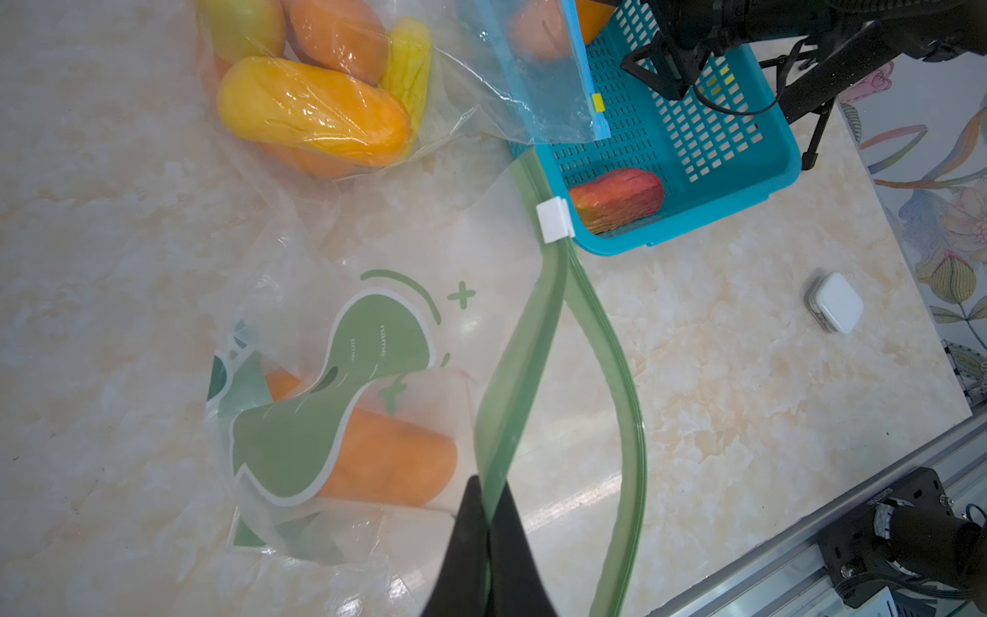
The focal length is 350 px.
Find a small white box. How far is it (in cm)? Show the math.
Pixel: (838, 302)
Endpoints: (815, 318), (852, 286)
Size in pixels = √((852 − 815)² + (318 − 286)²) = 49 px
Real size ≈ 6.2 cm
Depth = focal length × real size ÷ size in pixels = 350 × 6.2 ÷ 49 = 44.3 cm
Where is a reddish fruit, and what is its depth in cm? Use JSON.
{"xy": [616, 197], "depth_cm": 33.5}
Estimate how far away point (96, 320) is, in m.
0.27
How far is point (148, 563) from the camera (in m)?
0.25
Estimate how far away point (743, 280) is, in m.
0.42
